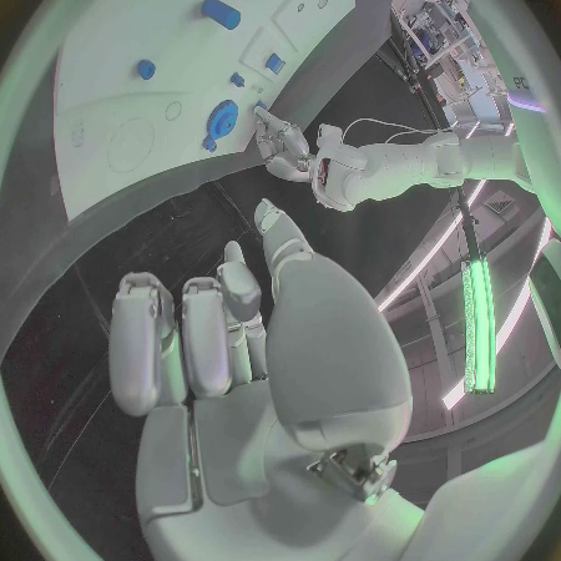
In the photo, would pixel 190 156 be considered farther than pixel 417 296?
No

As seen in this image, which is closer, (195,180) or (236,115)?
(236,115)

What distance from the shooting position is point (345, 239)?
1.10 meters

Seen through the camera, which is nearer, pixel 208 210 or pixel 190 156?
pixel 190 156

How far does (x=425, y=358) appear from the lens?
6.798ft

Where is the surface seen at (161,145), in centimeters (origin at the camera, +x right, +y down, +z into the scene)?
(-16.6, -15.1, 17.0)

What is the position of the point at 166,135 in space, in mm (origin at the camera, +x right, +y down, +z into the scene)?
(-156, -158, 165)

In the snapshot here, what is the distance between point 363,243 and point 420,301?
2.31 m

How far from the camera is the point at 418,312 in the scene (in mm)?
2312

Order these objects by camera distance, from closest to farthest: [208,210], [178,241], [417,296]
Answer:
[178,241], [208,210], [417,296]

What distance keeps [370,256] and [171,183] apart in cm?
124.4

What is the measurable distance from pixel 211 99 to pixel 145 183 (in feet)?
0.47

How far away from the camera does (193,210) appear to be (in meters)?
0.83

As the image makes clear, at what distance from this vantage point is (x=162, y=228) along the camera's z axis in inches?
26.83

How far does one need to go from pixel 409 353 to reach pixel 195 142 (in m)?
3.39

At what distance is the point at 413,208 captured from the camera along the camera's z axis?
964 mm

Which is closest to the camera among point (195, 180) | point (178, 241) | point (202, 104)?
point (202, 104)

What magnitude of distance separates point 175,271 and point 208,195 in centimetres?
44.9

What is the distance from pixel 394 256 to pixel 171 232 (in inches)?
58.33

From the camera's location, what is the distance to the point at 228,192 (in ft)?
3.26

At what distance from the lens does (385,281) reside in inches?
47.48

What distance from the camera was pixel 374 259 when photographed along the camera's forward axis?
114.8 centimetres

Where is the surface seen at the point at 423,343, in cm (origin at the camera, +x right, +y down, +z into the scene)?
(239.2, 85.3, 213.8)
